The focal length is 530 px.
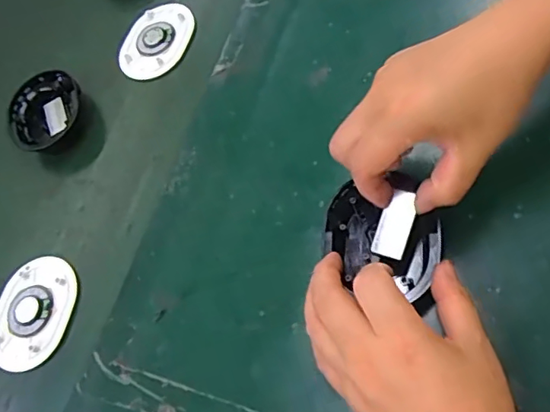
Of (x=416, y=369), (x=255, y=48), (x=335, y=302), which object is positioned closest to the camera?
(x=416, y=369)

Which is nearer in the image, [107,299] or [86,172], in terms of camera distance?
[107,299]

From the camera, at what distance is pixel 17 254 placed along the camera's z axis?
1.470 feet

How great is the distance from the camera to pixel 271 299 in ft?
1.192

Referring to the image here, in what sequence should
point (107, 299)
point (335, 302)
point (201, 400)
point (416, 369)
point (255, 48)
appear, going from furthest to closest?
point (255, 48), point (107, 299), point (201, 400), point (335, 302), point (416, 369)

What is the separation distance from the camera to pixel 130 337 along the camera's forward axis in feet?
1.250

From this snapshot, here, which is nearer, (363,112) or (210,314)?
(363,112)

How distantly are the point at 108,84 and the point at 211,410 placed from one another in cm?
32.3

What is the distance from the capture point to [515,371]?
11.91 inches

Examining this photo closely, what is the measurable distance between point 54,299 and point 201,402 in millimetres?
153

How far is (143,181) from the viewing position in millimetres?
438

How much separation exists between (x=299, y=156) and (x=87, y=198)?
0.623ft

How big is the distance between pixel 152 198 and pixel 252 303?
12.8cm

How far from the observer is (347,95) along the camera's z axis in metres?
0.424

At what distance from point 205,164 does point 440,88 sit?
0.208 metres

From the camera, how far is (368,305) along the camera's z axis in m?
0.278

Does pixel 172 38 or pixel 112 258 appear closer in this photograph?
pixel 112 258

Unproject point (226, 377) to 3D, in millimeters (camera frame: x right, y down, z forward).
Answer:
(-32, 114, 350)

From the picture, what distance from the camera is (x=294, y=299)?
0.359 metres

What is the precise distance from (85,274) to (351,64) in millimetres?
275

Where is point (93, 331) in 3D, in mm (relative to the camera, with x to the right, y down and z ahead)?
(-135, 93, 392)

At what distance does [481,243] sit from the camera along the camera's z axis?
340mm

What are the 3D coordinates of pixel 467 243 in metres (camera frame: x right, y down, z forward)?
(0.125, 0.024, 0.343)
